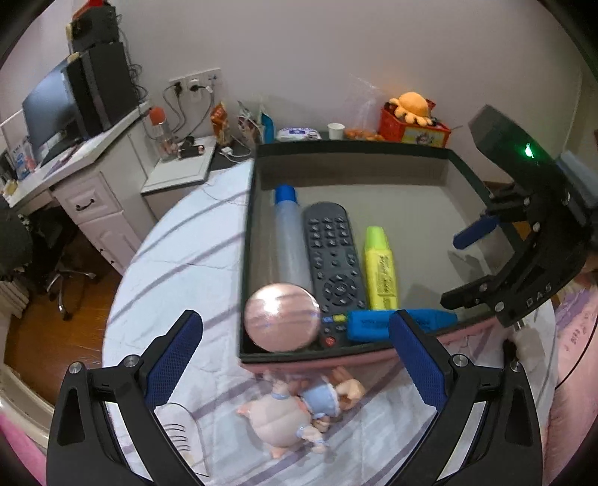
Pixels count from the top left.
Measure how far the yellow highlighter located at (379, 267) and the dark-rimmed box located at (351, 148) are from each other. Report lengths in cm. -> ~15.6 centimeters.
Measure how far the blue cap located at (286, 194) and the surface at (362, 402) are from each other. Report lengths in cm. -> ~20.5 centimeters.
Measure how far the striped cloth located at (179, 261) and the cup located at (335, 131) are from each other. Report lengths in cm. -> ~92.8 centimeters.
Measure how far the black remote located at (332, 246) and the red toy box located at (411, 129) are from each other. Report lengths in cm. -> ~95.9 centimeters.
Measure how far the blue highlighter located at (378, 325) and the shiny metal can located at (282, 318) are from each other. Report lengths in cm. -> ~6.6 centimeters.
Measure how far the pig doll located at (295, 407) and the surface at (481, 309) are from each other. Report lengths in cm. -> ~19.7 centimeters.
